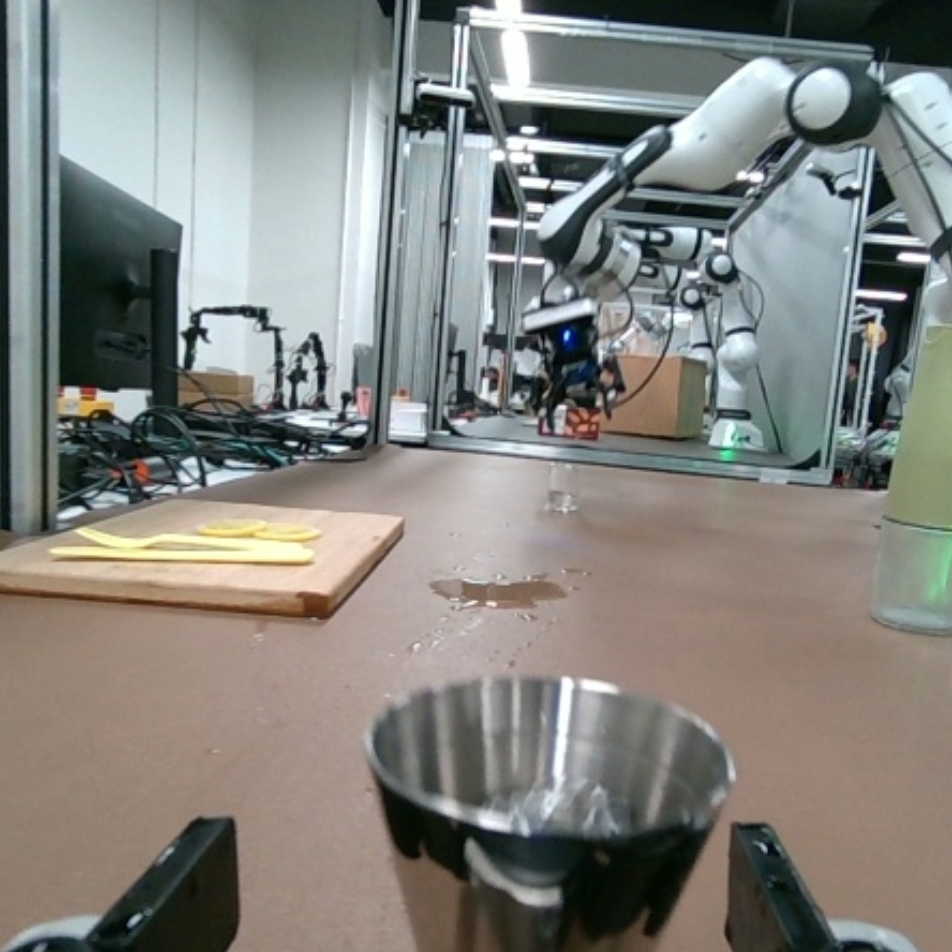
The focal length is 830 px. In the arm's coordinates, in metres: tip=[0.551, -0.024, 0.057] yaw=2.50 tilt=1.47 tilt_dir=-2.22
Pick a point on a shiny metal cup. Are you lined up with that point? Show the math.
Shiny metal cup: at (554, 802)
Spot straight below the gripper: (487, 835)
Gap right in the image ≈ 0.012 m
Gap up in the image ≈ -0.003 m
Image right, in the arm's axes = (cos(yaw), sin(yaw)) = (cos(2.50), sin(2.50)) = (-0.801, 0.598)
Image up, in the arm's axes = (-sin(yaw), cos(yaw)) = (-0.598, -0.801)
Move = gap right × image right + gap up × image up = 0.012 × (-0.801, 0.598) + (-0.003) × (-0.598, -0.801) = (-0.008, 0.010) m
Goal = tip + move = (0.551, -0.024) + (-0.008, 0.010) = (0.543, -0.014) m
Length of the move = √((-0.008)² + 0.010²) = 0.013 m
Lined up (within 0.02 m)? 0.013 < 0.02, so yes
